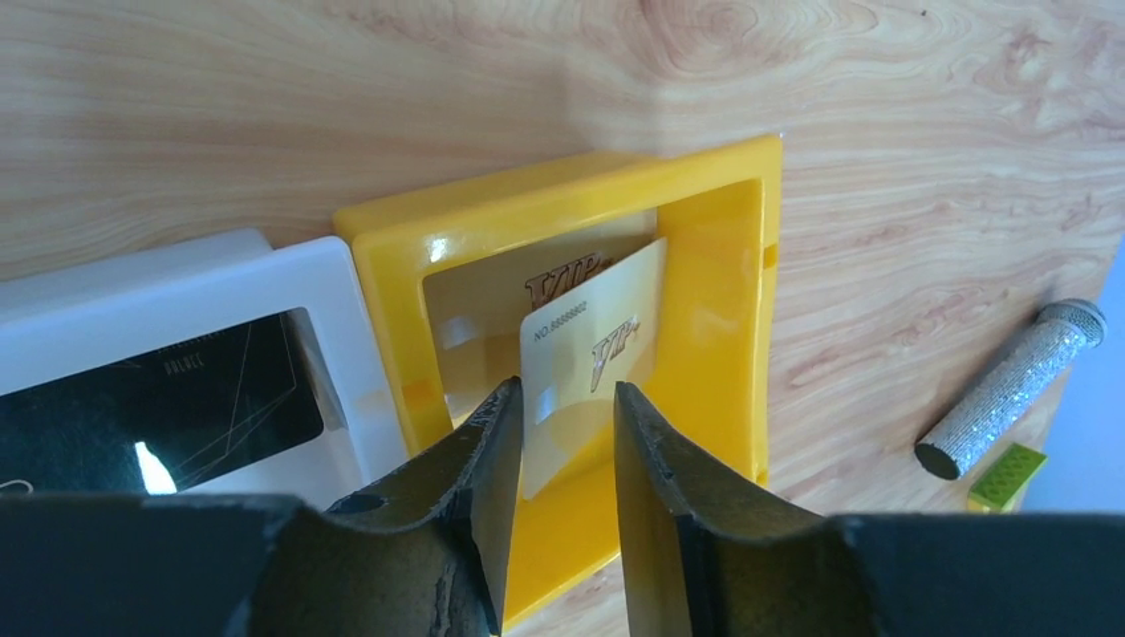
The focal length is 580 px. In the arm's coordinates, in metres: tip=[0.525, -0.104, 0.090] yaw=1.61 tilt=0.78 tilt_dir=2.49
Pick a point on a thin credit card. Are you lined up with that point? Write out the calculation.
Thin credit card: at (588, 335)
Going straight down, the gripper lands at: (550, 379)
Offset right in the image ~ 0.015 m
Offset up in the image ~ 0.008 m
Image right, in the arm's axes = (cos(yaw), sin(yaw)) = (cos(1.61), sin(1.61)) = (-0.039, 0.999)
Image up, in the arm's axes = (-sin(yaw), cos(yaw)) = (-0.999, -0.039)
Move = offset right * image right + offset up * image up = 0.015 * (-0.039, 0.999) + 0.008 * (-0.999, -0.039) = (-0.009, 0.015) m
Goal = tip + move = (0.525, -0.104) + (-0.009, 0.015) = (0.516, -0.089) m
Distance to move = sqrt((-0.009)**2 + 0.015**2) = 0.017 m
Lined up (within 0.02 m)? 0.017 < 0.02, so yes
